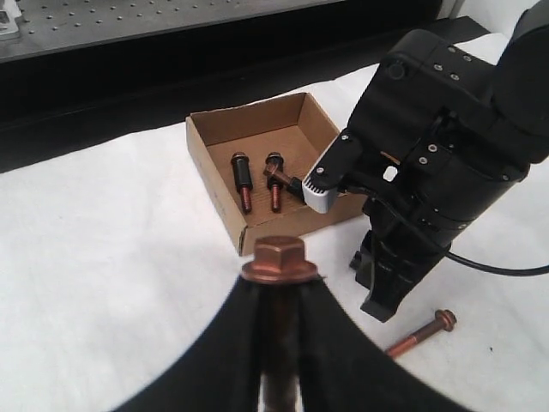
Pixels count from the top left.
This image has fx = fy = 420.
- the box @ [215, 138] depth from viewpoint (cm): 47
- the spot at pixel [46, 375] depth from viewpoint (cm): 31
- the copper bolt @ [274, 267] depth from viewpoint (cm): 11
- the spot at pixel [437, 332] depth from viewpoint (cm): 37
- the spot at pixel [117, 139] depth from viewpoint (cm): 46
- the spot at pixel [13, 318] depth from viewpoint (cm): 33
